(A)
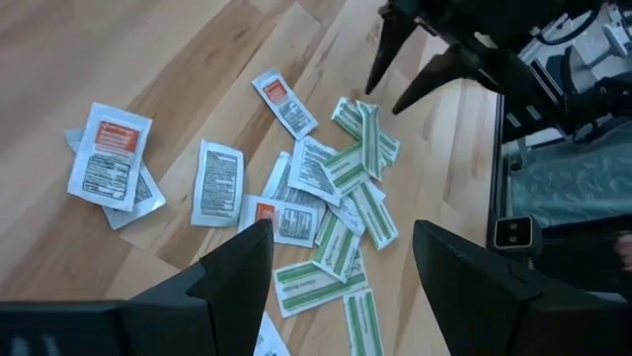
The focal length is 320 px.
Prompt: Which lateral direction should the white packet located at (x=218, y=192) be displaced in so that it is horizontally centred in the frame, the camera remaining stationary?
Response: Right

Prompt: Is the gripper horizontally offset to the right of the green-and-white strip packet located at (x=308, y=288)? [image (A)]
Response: Yes

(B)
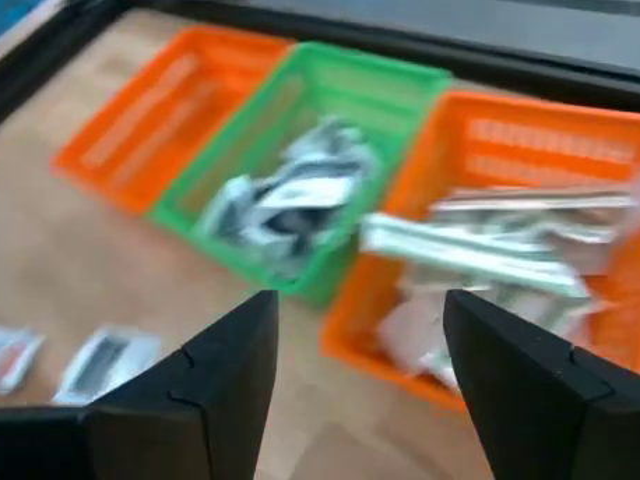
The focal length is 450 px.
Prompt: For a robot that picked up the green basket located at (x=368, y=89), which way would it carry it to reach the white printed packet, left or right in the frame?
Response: Left

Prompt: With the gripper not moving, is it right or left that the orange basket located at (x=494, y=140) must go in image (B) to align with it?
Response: Left

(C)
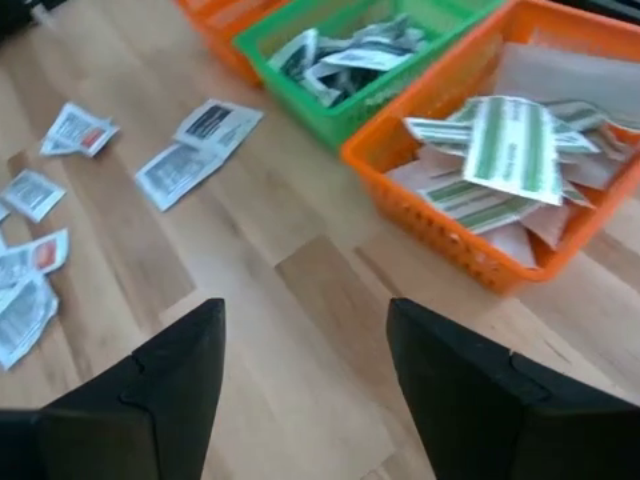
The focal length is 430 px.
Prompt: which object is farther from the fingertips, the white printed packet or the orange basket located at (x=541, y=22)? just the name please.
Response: The white printed packet

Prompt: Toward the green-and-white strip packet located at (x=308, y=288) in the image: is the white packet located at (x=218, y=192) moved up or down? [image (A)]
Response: Down

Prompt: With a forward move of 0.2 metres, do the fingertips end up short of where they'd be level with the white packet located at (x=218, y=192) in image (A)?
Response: No

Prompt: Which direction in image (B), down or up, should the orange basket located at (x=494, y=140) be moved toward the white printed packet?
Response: Down

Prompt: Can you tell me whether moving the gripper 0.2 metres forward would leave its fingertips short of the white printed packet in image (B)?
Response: No

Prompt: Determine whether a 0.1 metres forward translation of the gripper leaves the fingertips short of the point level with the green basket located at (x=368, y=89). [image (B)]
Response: Yes

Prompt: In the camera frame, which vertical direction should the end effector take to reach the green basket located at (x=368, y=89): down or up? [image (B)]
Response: Up

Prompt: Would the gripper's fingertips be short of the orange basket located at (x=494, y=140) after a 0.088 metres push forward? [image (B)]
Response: Yes

